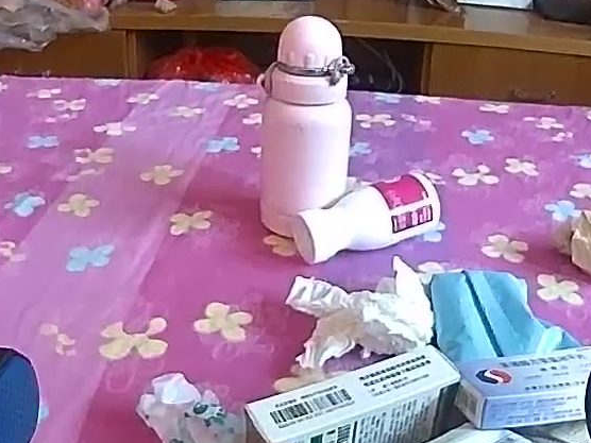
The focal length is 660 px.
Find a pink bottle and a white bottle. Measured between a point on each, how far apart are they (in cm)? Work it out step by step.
Pink bottle: pixel (306, 116), depth ≈ 47.4 cm
White bottle: pixel (388, 211), depth ≈ 48.4 cm
Difference across the image ≈ 9.2 cm
Depth difference = 48.4 - 47.4 = 1.0 cm
Distance = sqrt(difference across the image^2 + depth difference^2) = sqrt(9.2^2 + 1.0^2) = 9.3 cm
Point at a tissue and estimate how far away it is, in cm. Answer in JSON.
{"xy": [200, 432], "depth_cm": 29.5}
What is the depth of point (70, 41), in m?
1.459
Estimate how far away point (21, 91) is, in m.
0.827
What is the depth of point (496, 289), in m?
0.410
